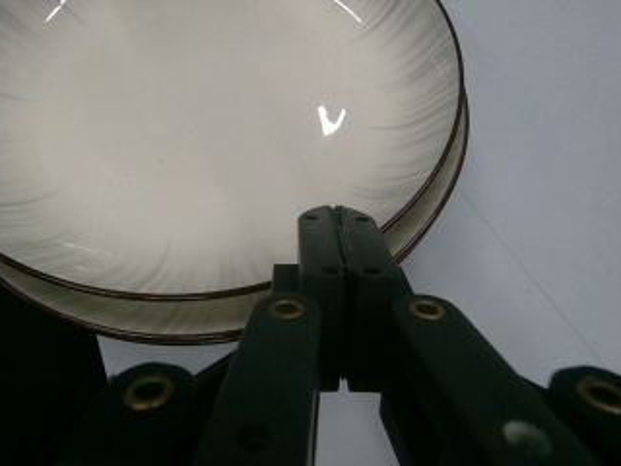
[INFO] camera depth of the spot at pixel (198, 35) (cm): 18.7
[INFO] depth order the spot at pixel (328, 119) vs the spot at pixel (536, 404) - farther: spot at pixel (328, 119)
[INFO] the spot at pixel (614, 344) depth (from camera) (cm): 14.4
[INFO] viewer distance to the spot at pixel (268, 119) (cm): 17.8
